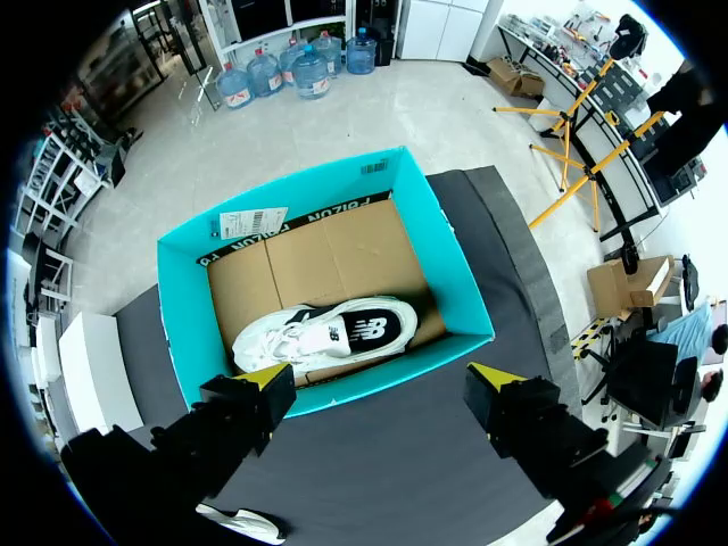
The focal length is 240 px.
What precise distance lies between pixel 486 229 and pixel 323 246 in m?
0.33

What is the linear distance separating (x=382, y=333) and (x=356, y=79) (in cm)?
226.4

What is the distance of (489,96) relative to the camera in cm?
167.5

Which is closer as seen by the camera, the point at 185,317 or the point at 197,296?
the point at 185,317

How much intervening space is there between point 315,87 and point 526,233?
72.51 inches

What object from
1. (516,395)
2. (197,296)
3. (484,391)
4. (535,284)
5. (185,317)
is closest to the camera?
(516,395)

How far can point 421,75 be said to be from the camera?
5.436 ft

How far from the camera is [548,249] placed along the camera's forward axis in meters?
1.34

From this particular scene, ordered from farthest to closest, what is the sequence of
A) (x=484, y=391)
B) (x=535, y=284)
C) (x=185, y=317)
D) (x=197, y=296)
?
(x=535, y=284) > (x=197, y=296) > (x=185, y=317) > (x=484, y=391)

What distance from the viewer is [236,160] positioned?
1313mm

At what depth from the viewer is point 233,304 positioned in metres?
0.38

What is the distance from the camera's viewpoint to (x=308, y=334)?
0.30 meters

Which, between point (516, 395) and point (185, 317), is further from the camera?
point (185, 317)

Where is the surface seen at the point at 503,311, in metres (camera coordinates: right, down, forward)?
(0.239, 0.061, 0.423)

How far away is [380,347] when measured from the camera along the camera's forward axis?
311mm

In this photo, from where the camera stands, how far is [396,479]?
33.7 cm

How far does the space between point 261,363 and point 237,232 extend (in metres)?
0.21

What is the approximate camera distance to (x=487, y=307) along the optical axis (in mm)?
422

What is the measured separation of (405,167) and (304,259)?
0.758 feet

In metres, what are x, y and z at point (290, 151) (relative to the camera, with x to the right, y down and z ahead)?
(-0.604, -0.855, 1.350)

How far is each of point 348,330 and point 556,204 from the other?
1553 mm

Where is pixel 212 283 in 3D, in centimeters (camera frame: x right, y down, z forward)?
(-32.6, 0.7, 37.8)

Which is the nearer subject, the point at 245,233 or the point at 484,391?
the point at 484,391
